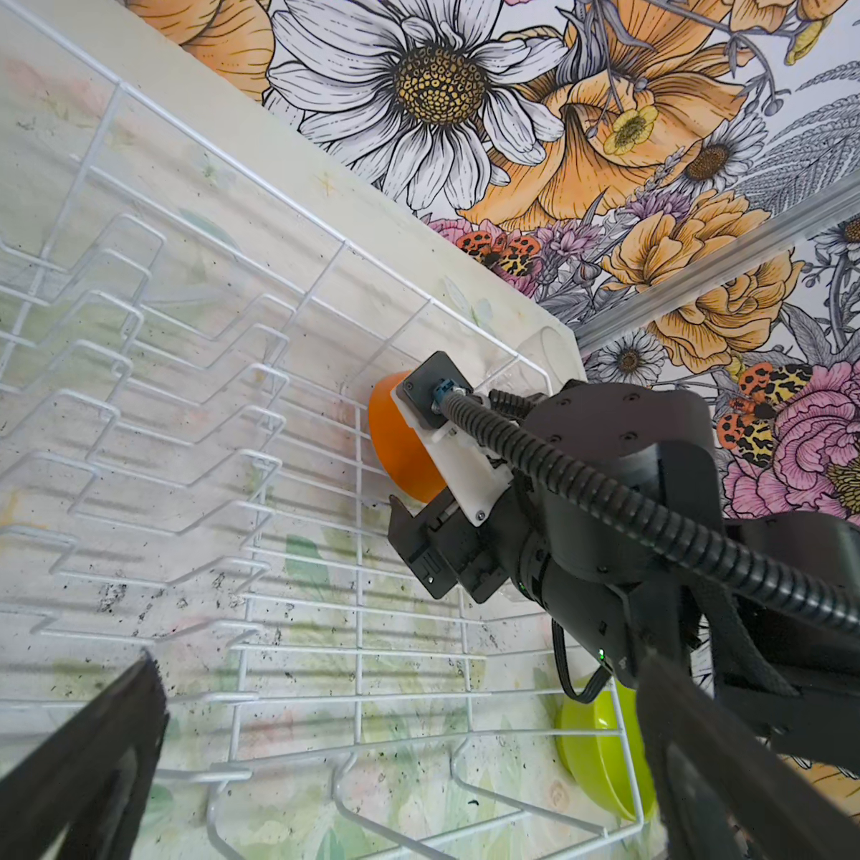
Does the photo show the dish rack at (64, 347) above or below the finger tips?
Above
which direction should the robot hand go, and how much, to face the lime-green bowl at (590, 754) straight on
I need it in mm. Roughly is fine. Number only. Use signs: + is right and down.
+163, +341
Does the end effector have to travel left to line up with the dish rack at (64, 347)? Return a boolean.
True
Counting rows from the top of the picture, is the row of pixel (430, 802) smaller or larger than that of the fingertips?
Larger
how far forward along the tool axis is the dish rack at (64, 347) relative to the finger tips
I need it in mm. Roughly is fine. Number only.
213
